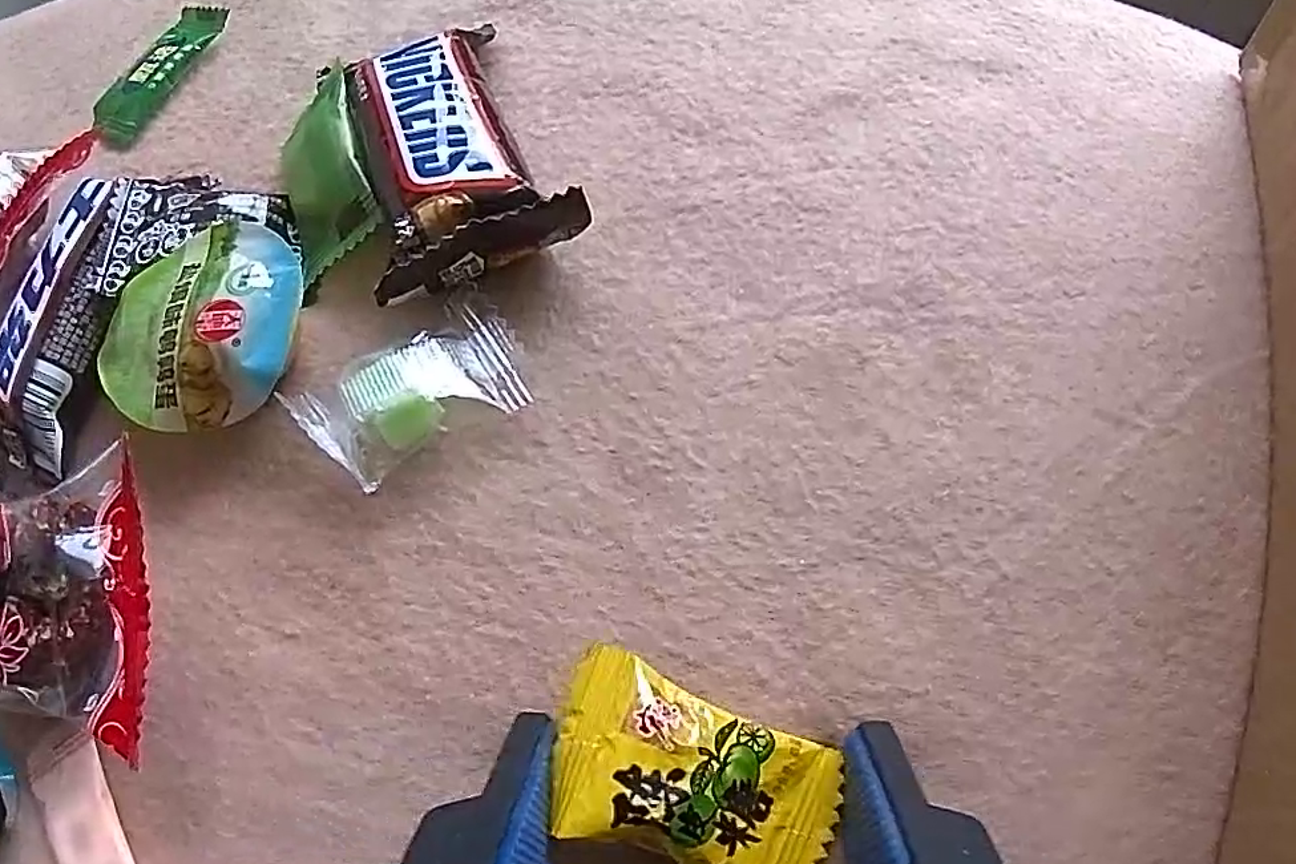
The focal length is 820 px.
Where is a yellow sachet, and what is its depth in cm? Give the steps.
Pixel: (662, 770)
Edges: (557, 732), (834, 829)
Size in pixels = sqrt((834 - 557)^2 + (829 - 732)^2) = 293 px
Real size: about 4.4 cm
Depth = focal length * real size / size in pixels = 820 * 4.4 / 293 = 12.3 cm
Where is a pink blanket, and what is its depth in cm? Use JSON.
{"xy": [899, 343], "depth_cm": 14.0}
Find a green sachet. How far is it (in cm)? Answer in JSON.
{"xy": [130, 104], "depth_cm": 15.7}
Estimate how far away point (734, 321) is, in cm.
14.1
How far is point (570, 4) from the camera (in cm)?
16.4
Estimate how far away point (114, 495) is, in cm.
11.1
